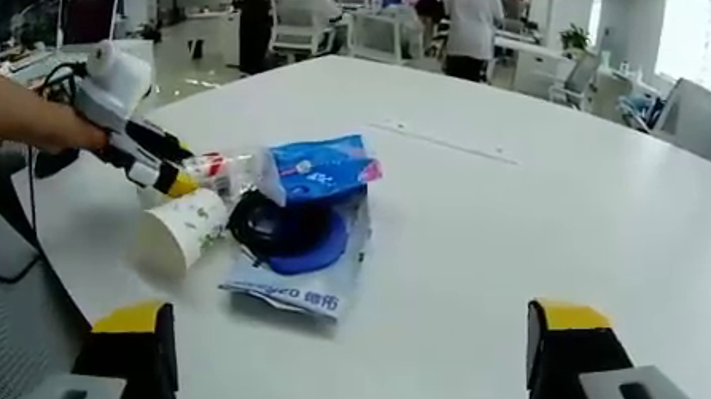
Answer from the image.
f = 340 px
> The blue packet at pixel column 304, row 172 length in mm?
approx. 136 millimetres
> Identify whichever of the blue packet at pixel column 304, row 172 and the paper cup at pixel column 177, row 231 lies farther from the camera.
the blue packet
